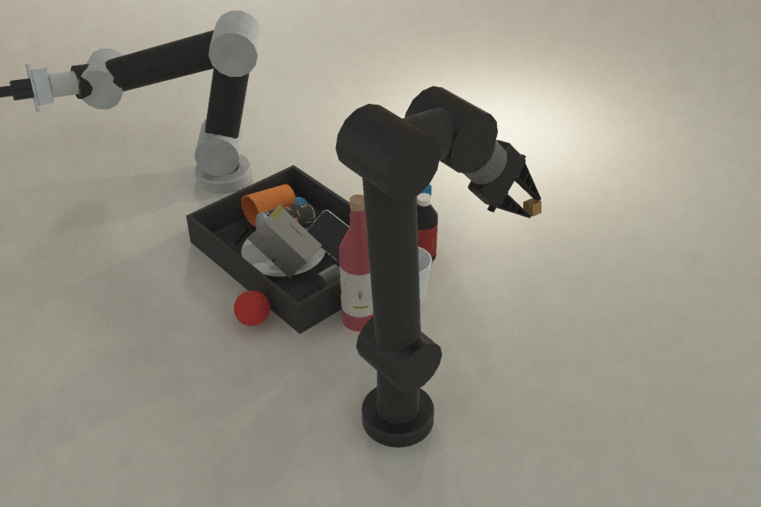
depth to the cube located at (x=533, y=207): 1.5 m
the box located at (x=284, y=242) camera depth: 1.8 m
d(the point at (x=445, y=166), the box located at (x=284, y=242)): 0.6 m
